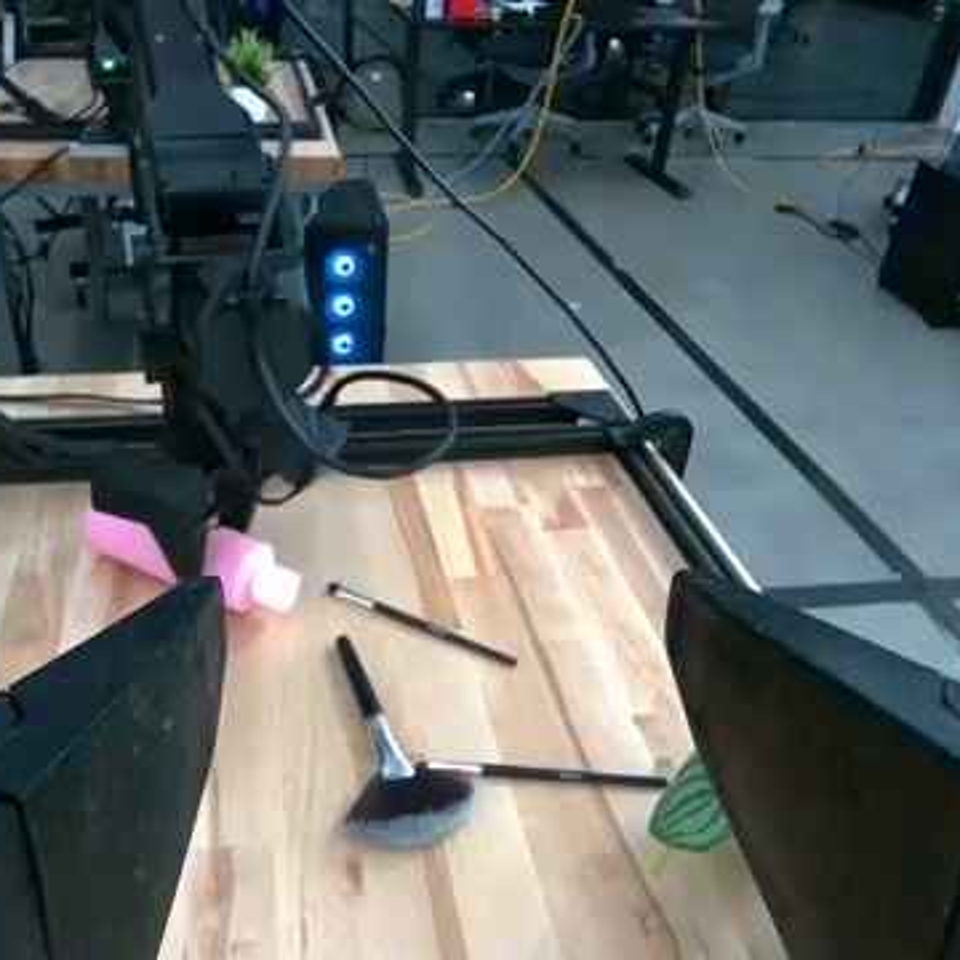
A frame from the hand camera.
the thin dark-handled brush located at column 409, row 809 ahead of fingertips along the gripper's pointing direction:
26.8 cm
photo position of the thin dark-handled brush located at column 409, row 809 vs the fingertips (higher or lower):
lower
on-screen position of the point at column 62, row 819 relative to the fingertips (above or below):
below
